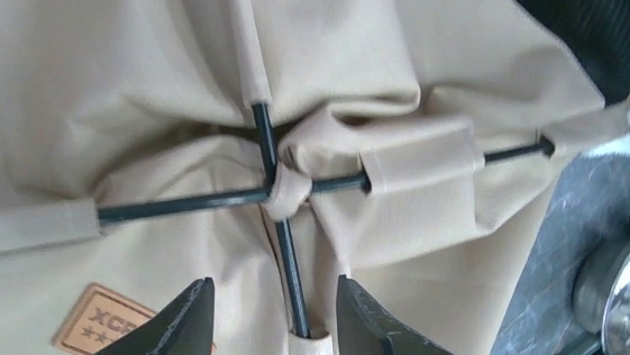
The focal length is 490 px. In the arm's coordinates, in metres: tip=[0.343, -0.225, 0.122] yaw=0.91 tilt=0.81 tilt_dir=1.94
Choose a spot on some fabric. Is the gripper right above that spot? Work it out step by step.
Fabric: pixel (19, 83)
Where the gripper would land: (196, 240)
Gap right in the picture ≈ -0.062 m
Gap up in the picture ≈ 0.066 m
Picture right, in the arm's axes = (cos(yaw), sin(yaw)) = (cos(0.91), sin(0.91)) = (0.614, 0.790)
Picture up, in the arm's axes = (-sin(yaw), cos(yaw)) = (-0.790, 0.614)
Move = gap right * picture right + gap up * picture up = -0.062 * (0.614, 0.790) + 0.066 * (-0.790, 0.614) = (-0.090, -0.008) m
Target = tip + move = (0.343, -0.225) + (-0.090, -0.008) = (0.253, -0.233) m
Length of the move = sqrt((-0.090)^2 + (-0.008)^2) = 0.090 m
Lined up (within 0.02 m)? 0.090 >= 0.02, so no
